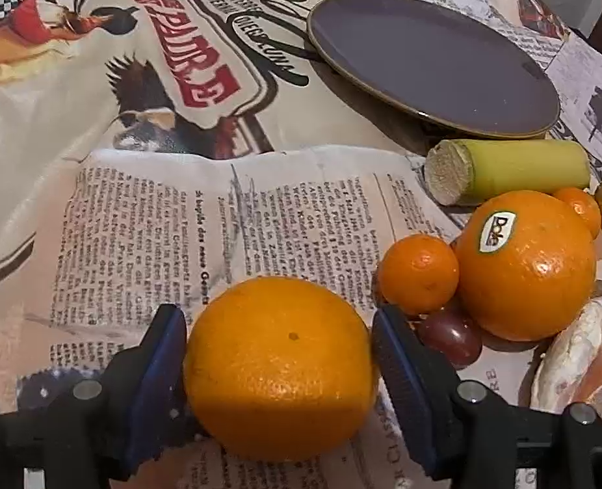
Along the camera's viewing axis, the point at 389,285 is 15.8 cm out.
Measured from the camera, the point at 428,127 is 23.1 cm away.
Measured from the camera, the point at 274,352 is 10.4 cm away.
With the point at 95,263 set to zero depth, the point at 462,144 sits at 3.9 cm.
